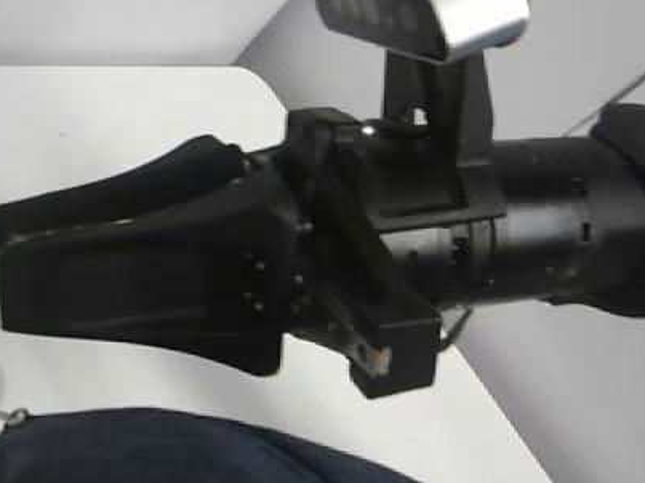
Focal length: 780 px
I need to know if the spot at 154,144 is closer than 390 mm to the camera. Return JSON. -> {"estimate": false}
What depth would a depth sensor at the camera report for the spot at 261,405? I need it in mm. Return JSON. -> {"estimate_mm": 514}
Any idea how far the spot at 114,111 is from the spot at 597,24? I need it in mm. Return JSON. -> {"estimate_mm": 396}
